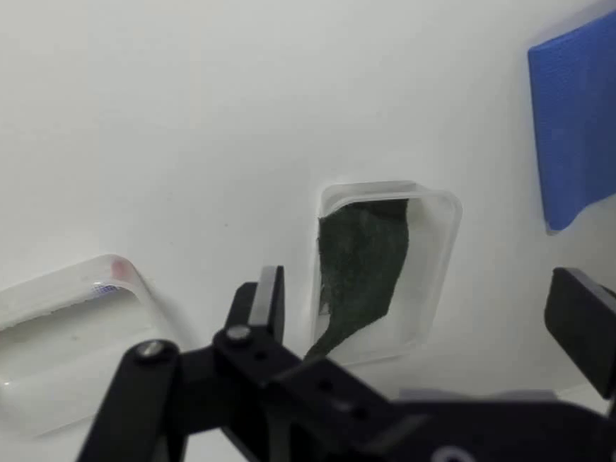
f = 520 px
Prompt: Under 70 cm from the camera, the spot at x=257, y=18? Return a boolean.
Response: true

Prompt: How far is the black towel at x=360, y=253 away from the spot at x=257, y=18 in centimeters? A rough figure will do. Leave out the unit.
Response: 17

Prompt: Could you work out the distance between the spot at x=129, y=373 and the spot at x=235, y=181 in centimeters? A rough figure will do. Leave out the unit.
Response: 29

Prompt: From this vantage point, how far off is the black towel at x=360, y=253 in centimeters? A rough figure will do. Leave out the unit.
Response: 37

